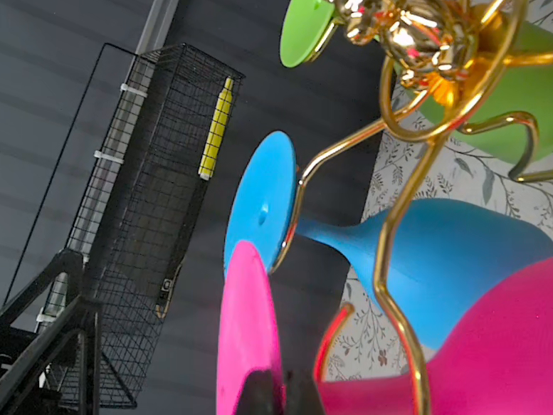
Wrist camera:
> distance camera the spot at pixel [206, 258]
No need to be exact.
The camera is 72 cm from the spot at pixel [206, 258].
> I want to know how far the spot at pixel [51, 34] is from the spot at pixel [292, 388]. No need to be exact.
About 65 cm, straight-line.
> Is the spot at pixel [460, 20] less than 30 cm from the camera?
Yes.
